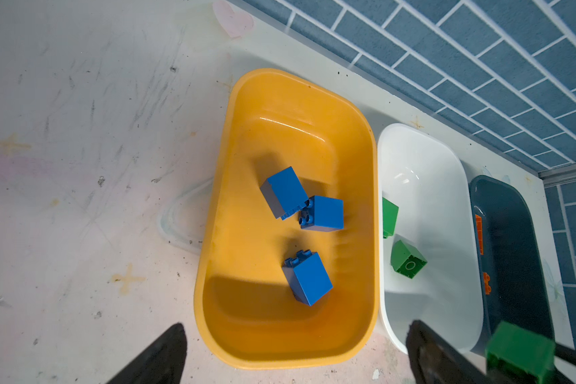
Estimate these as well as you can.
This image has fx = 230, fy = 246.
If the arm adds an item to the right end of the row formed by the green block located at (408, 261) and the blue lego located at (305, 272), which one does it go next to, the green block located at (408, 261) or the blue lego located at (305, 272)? the green block
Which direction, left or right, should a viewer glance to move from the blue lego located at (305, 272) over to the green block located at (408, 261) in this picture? right
